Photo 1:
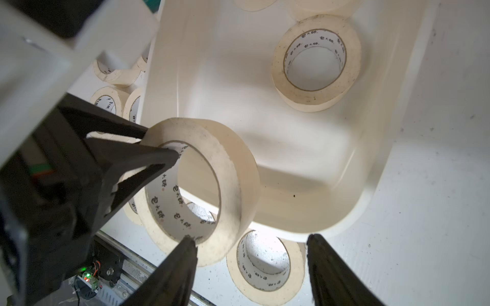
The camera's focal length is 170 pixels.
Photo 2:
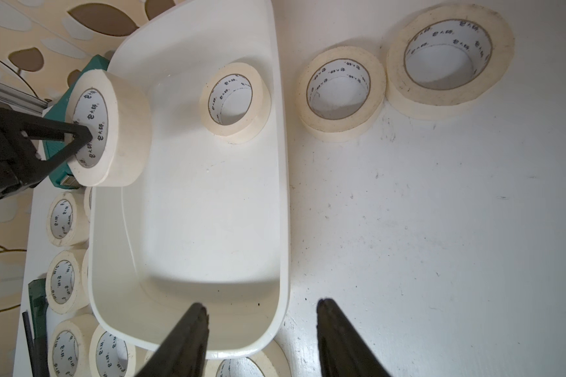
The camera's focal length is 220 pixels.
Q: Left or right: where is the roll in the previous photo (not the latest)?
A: right
